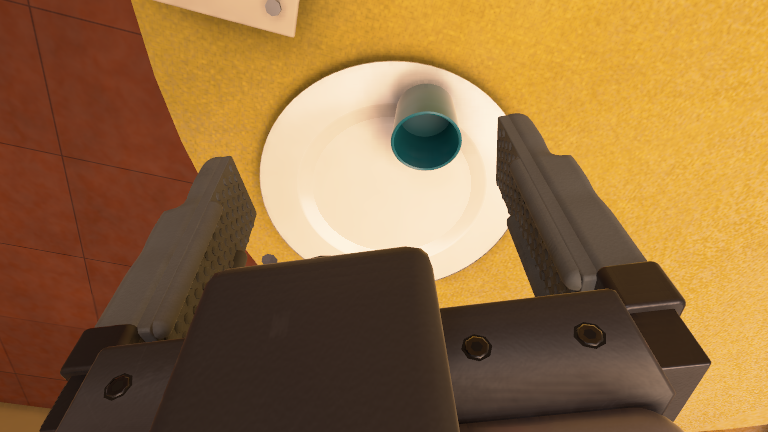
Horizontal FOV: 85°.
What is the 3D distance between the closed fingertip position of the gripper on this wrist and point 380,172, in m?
0.287

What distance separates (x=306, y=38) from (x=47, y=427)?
0.350 m

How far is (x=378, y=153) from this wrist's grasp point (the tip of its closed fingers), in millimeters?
276

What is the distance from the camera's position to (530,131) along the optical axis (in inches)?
5.23

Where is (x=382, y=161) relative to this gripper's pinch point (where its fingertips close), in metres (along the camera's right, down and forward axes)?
(0.004, -0.039, 0.278)

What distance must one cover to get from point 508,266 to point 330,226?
0.749ft

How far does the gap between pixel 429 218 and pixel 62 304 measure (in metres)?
1.778

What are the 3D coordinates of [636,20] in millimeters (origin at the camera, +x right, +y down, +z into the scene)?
(216, -167, 359)

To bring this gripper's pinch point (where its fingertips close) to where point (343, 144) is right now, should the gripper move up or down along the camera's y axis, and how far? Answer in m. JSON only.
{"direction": "up", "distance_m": 0.054}

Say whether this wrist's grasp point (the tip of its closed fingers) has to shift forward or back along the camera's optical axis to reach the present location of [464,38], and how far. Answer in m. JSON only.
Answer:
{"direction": "forward", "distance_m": 0.211}

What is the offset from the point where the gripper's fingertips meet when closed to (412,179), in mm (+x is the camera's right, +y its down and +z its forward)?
(36, -21, 291)

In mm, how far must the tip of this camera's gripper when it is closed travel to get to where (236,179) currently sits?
48

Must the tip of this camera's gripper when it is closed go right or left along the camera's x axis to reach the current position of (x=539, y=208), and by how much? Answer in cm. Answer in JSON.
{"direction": "right", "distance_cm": 4.5}

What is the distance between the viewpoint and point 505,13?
35.6 centimetres

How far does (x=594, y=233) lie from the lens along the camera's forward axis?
9.5 centimetres

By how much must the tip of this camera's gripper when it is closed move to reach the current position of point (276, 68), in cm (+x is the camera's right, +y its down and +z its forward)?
(-9.3, -11.7, 22.8)

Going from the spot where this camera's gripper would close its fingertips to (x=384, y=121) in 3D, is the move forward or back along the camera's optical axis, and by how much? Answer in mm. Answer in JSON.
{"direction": "forward", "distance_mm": 252}

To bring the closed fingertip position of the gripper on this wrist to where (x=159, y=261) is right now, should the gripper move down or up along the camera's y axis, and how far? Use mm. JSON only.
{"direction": "down", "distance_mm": 30}

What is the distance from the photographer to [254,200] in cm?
47.1

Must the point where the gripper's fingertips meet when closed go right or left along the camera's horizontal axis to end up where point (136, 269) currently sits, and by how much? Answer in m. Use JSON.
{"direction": "left", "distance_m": 0.059}
